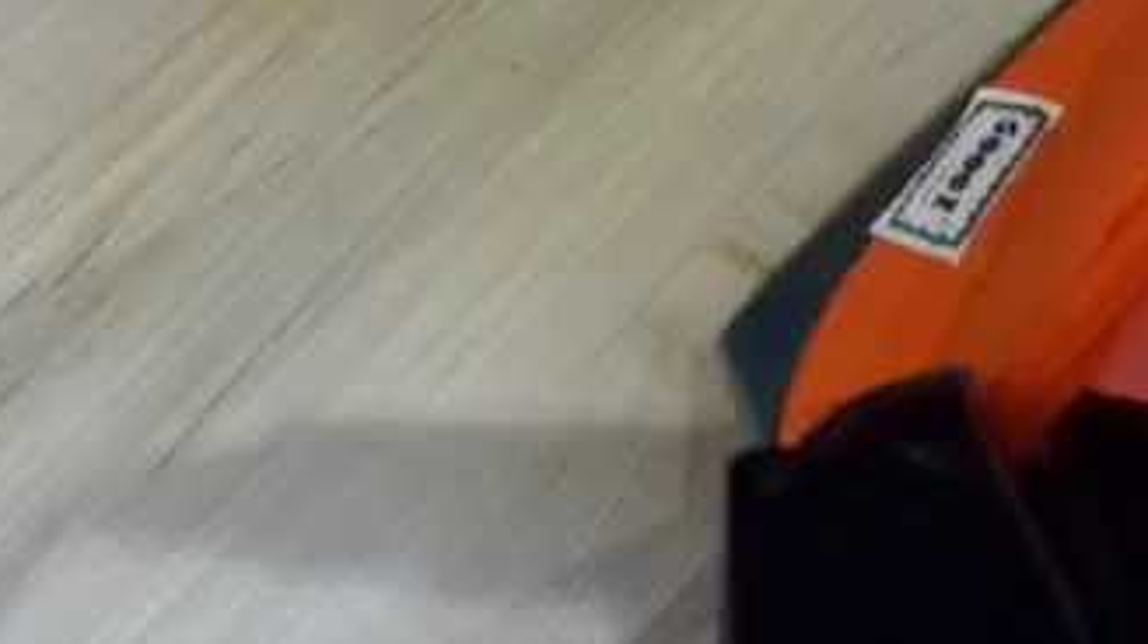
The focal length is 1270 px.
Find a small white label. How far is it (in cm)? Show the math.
Location: (936, 215)
Endpoints: (912, 248), (1018, 95)
Apparent size = √((1018 - 912)² + (248 - 95)²) = 186 px
Physical size ≈ 3.5 cm
Distance from the camera = focal length · physical size / apparent size = 1270 · 3.5 / 186 = 23.9 cm
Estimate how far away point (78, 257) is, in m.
0.259
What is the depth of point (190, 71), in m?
0.269
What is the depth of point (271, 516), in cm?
25.3
